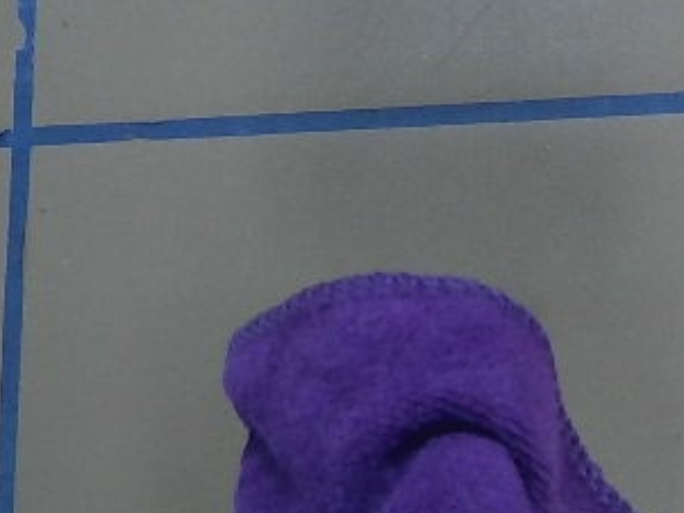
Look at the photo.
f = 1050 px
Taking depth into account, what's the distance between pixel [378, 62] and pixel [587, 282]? 5.7 inches
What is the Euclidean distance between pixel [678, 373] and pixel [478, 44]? 7.0 inches
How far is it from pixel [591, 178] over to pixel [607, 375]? 3.6 inches
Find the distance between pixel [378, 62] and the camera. 19.8 inches
